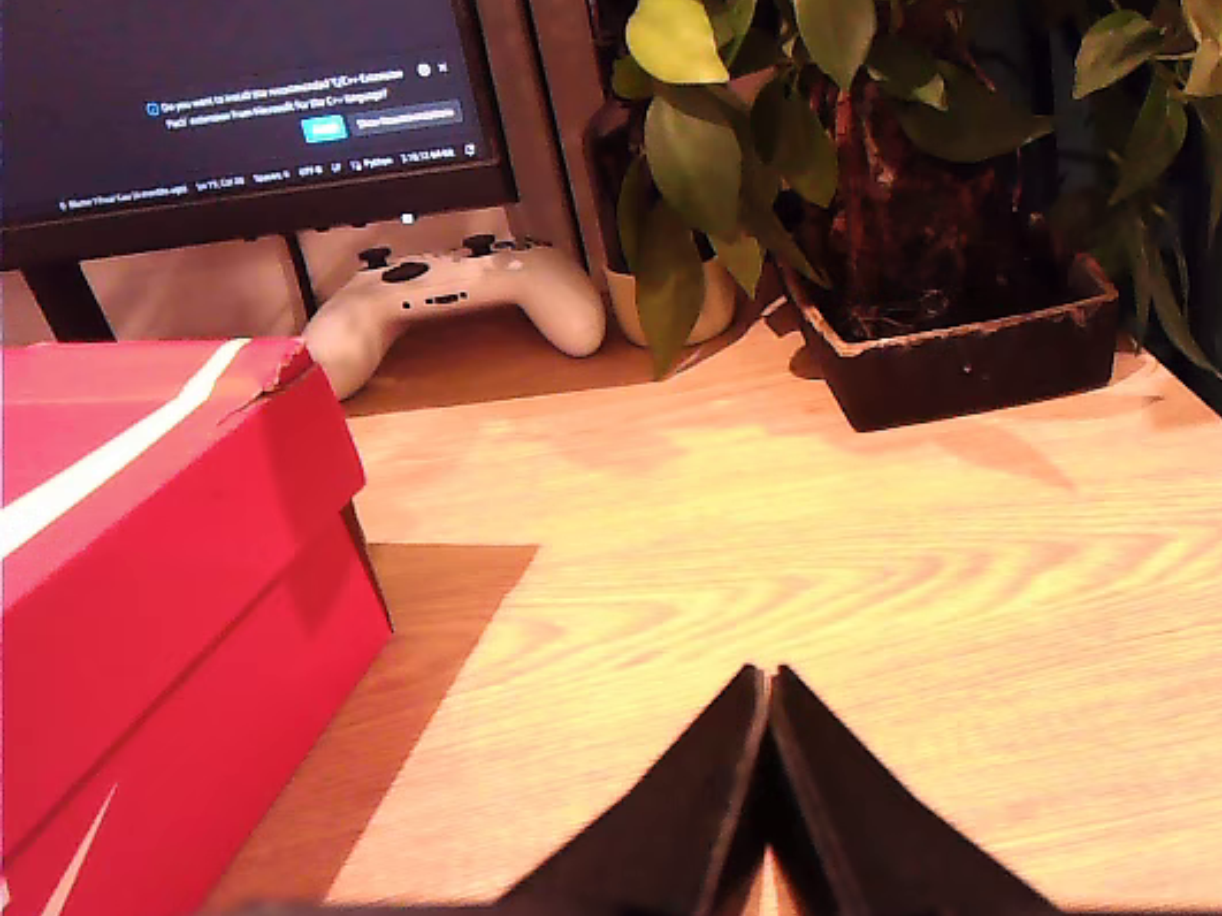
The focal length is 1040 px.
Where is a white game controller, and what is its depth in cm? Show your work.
Pixel: (385, 298)
Endpoints: (303, 333), (589, 282)
Span in the image = √((589 - 303)² + (333 - 282)²) = 291 px
Physical span ≈ 14.7 cm
Distance from the camera = focal length · physical span / span in the image = 1040 · 14.7 / 291 = 52.5 cm
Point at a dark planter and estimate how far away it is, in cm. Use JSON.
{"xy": [1050, 353], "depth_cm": 43.3}
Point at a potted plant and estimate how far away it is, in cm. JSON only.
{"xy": [949, 298], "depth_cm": 49.7}
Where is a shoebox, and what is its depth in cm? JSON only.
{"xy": [196, 617], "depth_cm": 26.5}
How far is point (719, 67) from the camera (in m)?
0.376
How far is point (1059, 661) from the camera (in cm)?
31.4
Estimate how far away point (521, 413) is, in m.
0.504
